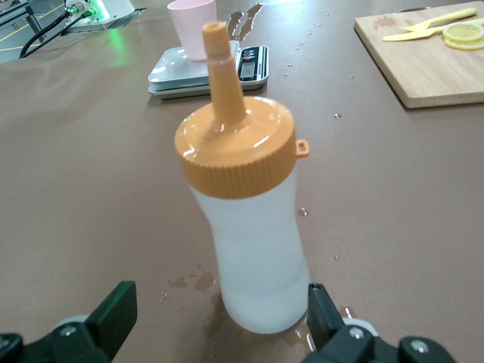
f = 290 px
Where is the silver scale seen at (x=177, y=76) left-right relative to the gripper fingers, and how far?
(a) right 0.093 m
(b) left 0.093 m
(b)
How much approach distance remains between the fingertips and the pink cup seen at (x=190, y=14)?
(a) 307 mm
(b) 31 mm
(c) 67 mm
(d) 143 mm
(a)
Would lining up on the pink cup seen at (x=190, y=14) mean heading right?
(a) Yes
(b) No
(b)
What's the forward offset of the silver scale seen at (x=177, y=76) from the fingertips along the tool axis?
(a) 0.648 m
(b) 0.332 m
(b)
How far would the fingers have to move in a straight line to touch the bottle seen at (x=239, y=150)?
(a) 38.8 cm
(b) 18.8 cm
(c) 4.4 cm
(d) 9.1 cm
(d)
